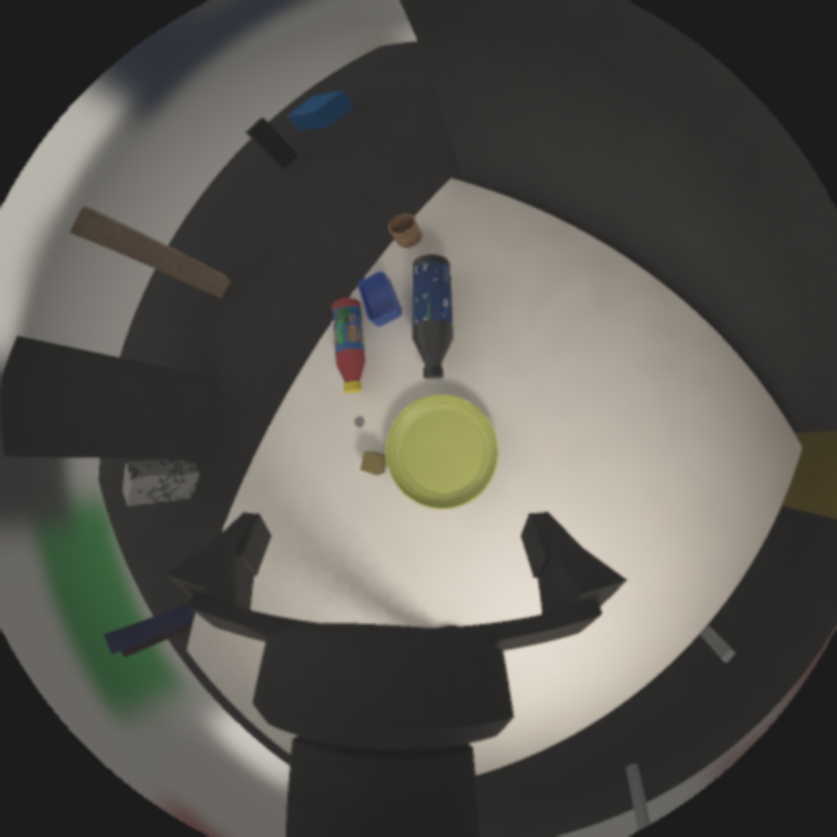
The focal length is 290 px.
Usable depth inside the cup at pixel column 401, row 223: 4.1 centimetres
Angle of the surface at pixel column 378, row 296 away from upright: 90°
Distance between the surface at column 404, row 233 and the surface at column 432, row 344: 22.4 centimetres
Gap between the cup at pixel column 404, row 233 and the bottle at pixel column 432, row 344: 7.1 centimetres
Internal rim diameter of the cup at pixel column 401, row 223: 4.5 centimetres
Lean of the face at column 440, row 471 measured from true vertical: 90°
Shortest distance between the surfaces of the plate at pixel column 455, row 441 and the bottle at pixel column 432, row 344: 2.4 centimetres
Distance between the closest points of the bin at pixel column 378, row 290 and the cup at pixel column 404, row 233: 6.9 centimetres
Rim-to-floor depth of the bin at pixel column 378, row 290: 2.1 centimetres
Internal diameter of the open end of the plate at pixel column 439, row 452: 16.3 centimetres
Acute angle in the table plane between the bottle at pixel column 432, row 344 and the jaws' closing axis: 89°
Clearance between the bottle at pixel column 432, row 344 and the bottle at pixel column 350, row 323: 8.6 centimetres
